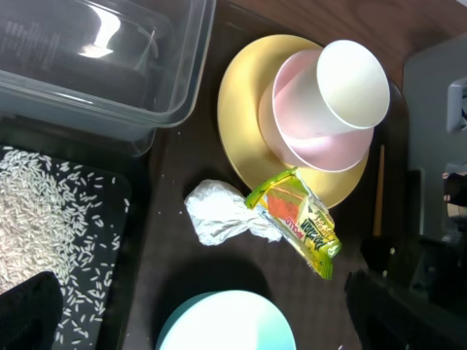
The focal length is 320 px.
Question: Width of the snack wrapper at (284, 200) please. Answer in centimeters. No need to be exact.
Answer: I'd estimate 5 centimeters.

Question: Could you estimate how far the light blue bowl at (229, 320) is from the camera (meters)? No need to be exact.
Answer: Somewhere near 0.27 meters.

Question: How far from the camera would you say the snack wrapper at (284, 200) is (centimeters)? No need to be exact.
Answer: The snack wrapper at (284, 200) sits about 28 centimeters away.

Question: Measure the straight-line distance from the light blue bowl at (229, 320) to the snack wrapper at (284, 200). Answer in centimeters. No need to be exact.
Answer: roughly 12 centimeters

